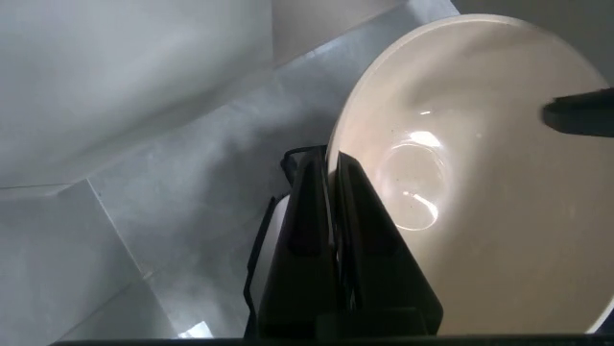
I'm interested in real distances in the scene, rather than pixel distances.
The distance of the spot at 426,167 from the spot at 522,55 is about 0.07 m.
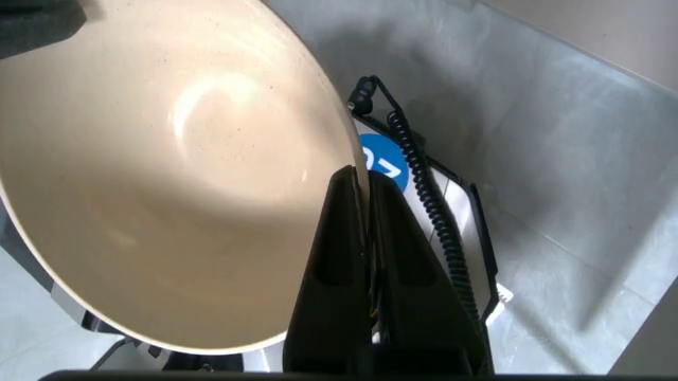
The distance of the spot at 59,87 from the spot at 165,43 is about 0.05 m.
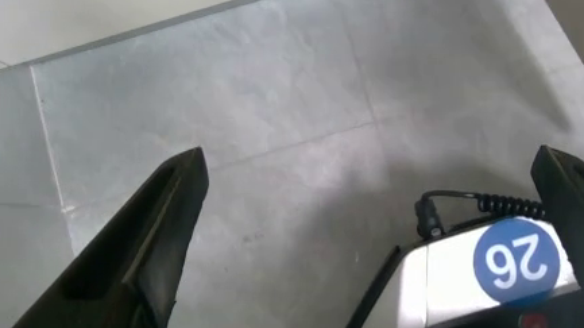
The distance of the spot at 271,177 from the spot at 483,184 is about 0.36 m.
